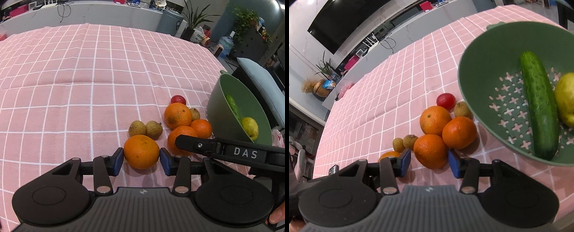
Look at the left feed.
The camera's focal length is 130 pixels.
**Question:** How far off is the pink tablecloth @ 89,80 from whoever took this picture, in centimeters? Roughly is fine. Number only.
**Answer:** 23

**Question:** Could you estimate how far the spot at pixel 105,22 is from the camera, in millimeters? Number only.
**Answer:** 1211

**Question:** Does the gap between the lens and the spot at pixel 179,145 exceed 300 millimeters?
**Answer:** No.

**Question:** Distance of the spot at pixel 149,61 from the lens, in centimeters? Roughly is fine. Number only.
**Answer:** 32

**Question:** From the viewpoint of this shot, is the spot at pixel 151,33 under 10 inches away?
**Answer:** No.

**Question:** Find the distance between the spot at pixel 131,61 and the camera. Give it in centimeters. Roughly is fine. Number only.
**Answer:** 30

